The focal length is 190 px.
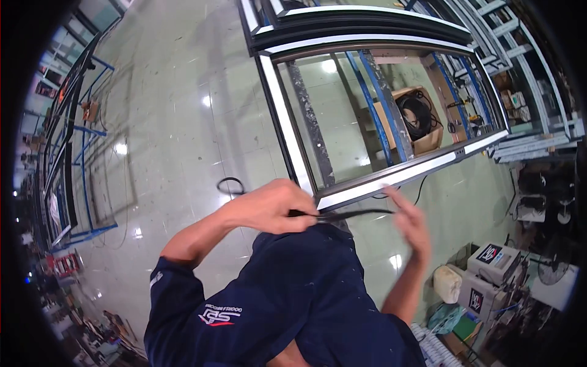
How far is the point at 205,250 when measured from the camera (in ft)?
0.95

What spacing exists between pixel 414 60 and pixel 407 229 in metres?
0.97

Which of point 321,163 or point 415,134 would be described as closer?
point 321,163

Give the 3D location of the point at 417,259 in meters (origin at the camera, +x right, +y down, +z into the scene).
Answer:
(0.252, 0.166, 0.335)

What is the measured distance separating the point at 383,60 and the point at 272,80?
0.97 metres

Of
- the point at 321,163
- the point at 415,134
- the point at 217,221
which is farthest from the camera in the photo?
the point at 415,134

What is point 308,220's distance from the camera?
0.28 m

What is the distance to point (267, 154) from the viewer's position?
56.72 inches

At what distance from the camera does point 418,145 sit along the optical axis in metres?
1.24

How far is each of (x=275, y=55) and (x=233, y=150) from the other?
3.148 feet

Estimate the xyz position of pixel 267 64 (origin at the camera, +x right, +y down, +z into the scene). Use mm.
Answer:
(-128, -428, 572)

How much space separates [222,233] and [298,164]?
1.179ft

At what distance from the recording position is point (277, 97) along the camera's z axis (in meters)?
0.57

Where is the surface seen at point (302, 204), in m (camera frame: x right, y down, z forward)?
(-0.001, 0.030, 0.267)

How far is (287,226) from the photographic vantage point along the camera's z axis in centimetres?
25.9

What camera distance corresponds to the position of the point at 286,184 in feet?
0.87

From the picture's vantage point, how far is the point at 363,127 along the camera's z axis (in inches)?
56.44

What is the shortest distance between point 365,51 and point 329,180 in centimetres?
59.4

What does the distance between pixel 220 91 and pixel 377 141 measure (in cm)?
142.8

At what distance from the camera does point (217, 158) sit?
140.5 cm

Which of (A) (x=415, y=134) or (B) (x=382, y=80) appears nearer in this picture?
(B) (x=382, y=80)

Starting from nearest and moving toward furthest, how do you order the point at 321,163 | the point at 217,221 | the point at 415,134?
the point at 217,221 < the point at 321,163 < the point at 415,134

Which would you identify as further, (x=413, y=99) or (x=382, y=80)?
(x=413, y=99)
